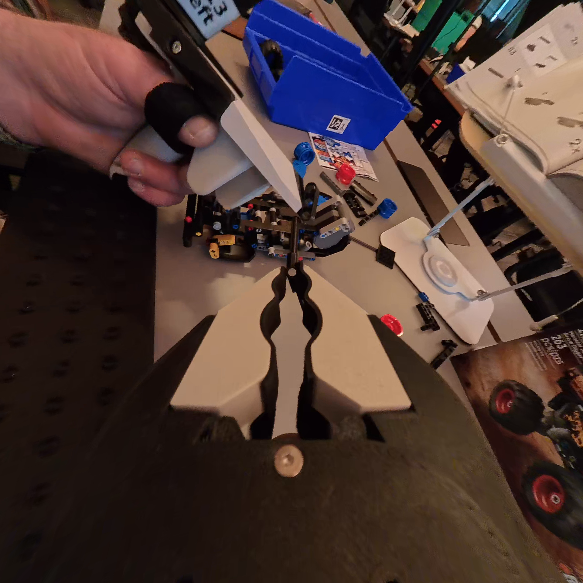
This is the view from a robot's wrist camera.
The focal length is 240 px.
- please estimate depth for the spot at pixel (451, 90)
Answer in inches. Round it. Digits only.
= 13
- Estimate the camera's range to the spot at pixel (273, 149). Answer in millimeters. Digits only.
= 140
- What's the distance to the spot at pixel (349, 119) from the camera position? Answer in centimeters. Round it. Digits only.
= 48
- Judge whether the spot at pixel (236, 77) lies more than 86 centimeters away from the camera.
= no
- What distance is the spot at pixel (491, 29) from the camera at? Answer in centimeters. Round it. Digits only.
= 434
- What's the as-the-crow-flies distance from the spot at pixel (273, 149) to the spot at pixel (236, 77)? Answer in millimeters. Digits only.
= 475
